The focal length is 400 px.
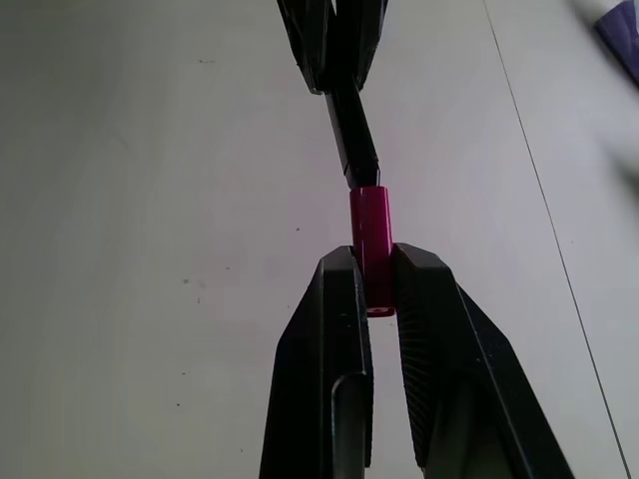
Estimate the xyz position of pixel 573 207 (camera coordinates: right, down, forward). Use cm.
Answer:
(21.0, -2.5, 31.6)

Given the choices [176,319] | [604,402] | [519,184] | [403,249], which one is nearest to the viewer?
[403,249]

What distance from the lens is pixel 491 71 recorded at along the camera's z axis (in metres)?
0.358

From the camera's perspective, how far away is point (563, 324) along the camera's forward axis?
0.824 ft

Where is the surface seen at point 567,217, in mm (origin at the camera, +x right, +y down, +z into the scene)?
(200, -17, 307)

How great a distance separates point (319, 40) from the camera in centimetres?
11.8

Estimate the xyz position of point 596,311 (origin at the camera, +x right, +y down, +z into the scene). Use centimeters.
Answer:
(19.7, 5.2, 27.1)

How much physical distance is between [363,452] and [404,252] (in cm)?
4.4

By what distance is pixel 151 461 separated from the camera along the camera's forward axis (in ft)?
0.444

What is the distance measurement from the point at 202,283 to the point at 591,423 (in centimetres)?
23.4

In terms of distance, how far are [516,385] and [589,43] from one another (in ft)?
1.895

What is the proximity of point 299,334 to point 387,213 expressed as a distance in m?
0.047

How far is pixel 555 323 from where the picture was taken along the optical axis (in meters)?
0.249

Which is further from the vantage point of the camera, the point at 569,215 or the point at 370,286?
the point at 569,215

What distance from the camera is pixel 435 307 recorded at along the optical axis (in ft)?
0.226

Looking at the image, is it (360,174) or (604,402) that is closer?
(360,174)

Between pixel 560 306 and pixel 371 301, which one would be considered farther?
pixel 560 306

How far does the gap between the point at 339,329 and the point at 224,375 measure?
10.7cm

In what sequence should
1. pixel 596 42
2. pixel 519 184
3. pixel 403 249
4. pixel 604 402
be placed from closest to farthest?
pixel 403 249 → pixel 604 402 → pixel 519 184 → pixel 596 42

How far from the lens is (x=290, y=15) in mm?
122

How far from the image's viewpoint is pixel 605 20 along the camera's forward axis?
1.470ft

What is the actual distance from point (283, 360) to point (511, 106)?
0.360 meters

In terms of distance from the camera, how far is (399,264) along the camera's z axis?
9.3cm
